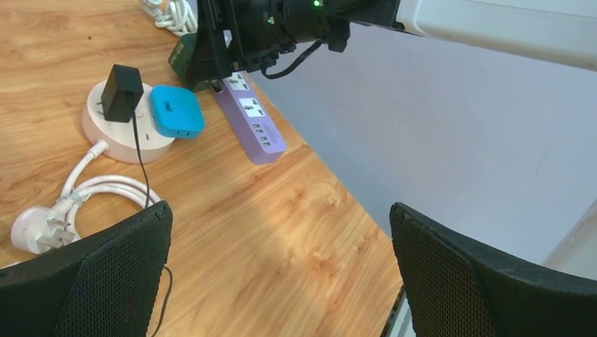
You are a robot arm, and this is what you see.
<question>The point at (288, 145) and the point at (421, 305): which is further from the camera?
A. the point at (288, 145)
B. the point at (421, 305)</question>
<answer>A</answer>
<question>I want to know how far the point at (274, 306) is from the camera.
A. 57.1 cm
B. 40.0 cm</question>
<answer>B</answer>
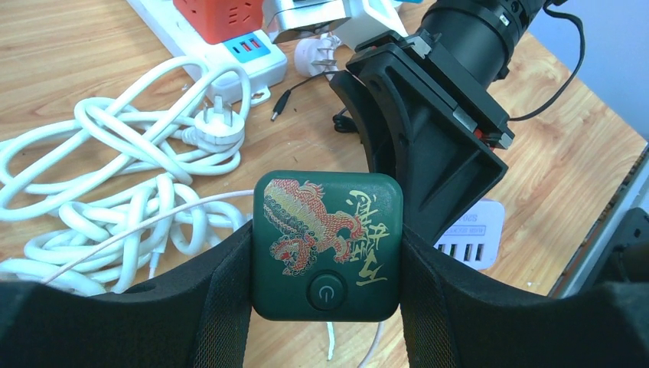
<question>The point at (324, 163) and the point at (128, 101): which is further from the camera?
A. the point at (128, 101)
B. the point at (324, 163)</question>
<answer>B</answer>
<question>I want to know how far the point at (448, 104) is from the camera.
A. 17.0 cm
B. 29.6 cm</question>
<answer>A</answer>
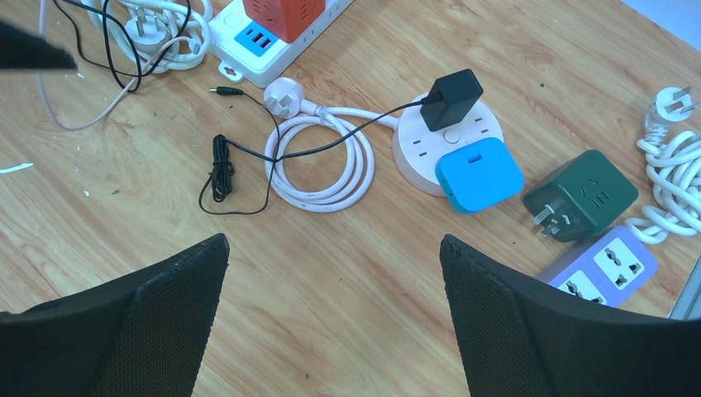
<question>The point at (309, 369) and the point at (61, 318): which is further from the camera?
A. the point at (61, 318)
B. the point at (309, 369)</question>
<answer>B</answer>
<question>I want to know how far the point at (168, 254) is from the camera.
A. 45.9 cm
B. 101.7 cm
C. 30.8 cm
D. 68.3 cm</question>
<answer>C</answer>
